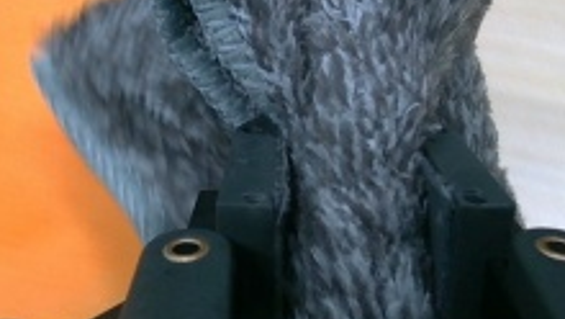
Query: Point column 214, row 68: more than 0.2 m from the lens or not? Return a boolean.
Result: false
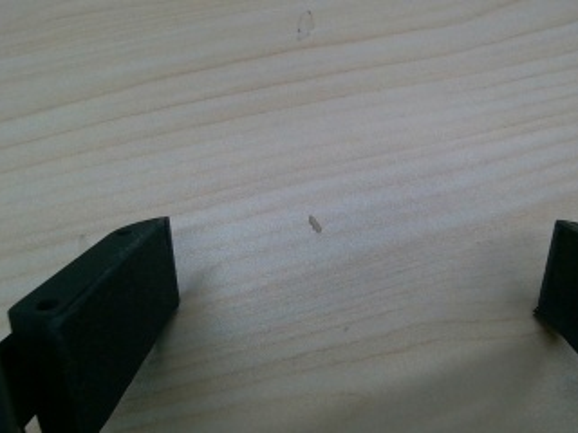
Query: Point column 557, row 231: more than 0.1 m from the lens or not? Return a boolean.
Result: false
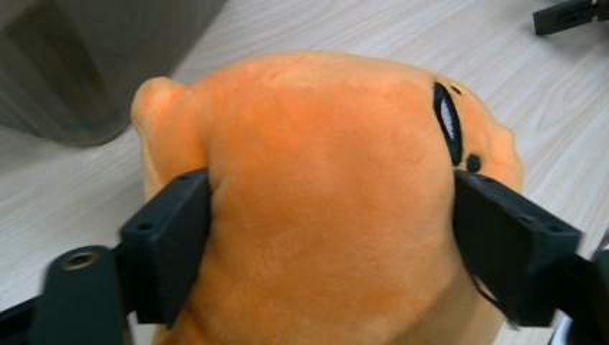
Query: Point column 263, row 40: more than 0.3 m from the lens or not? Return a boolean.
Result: false
